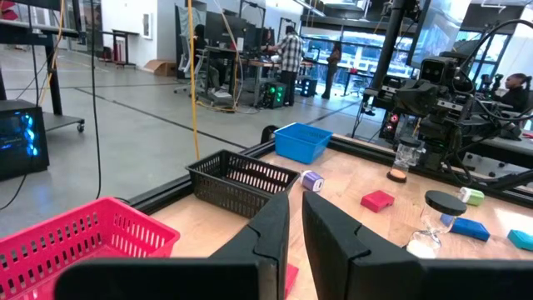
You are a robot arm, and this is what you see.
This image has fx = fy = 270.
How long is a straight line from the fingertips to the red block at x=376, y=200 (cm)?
42.5 centimeters
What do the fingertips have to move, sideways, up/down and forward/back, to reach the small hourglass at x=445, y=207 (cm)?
20.0 centimeters right, 11.5 centimeters down, 18.2 centimeters forward
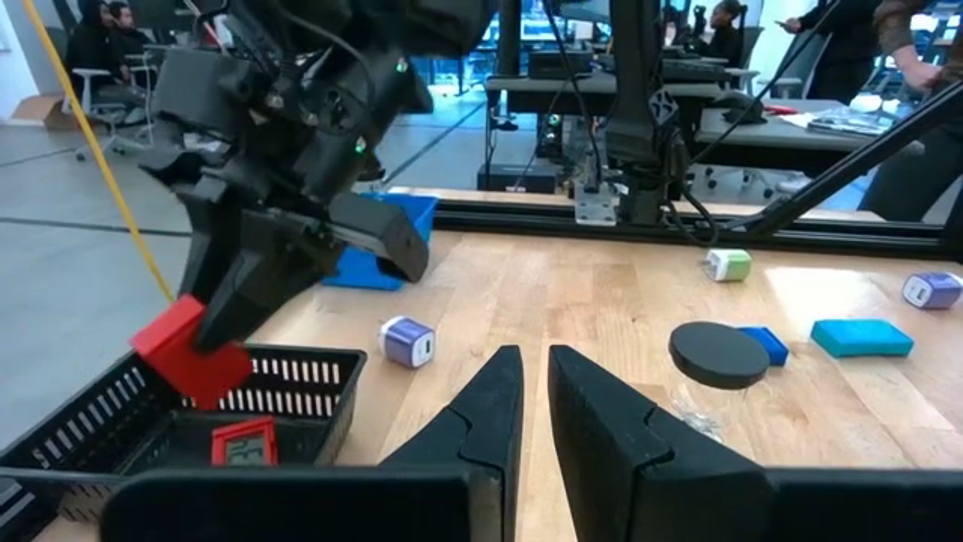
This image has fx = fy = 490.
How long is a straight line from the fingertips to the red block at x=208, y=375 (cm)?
22.1 centimeters
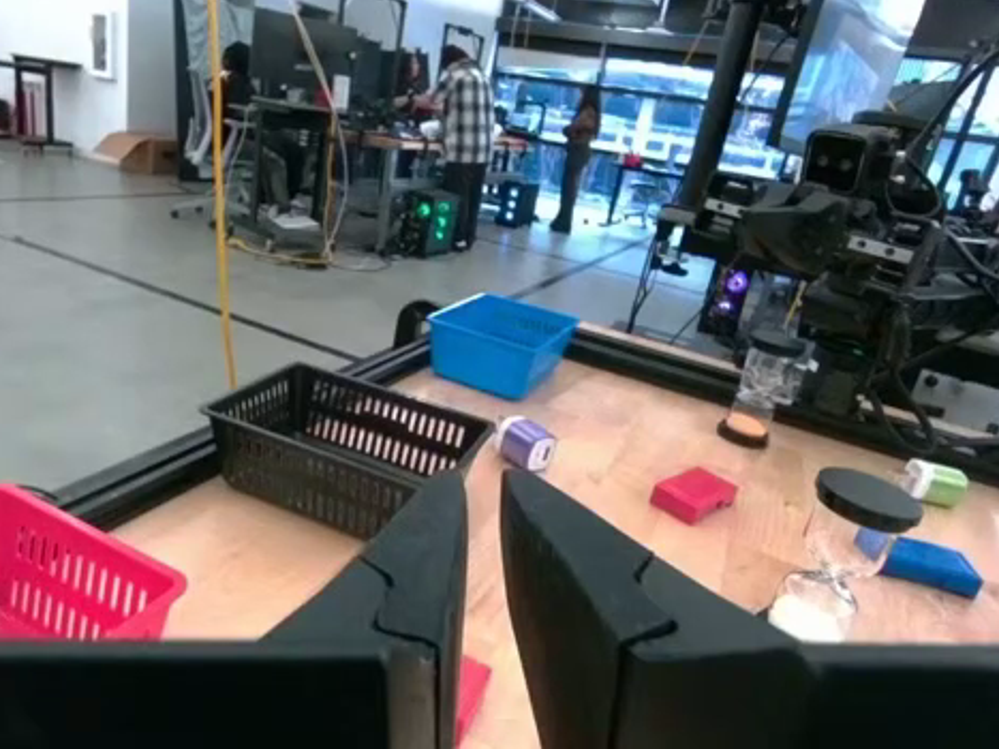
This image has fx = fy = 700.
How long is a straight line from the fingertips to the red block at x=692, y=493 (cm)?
42.5 centimeters
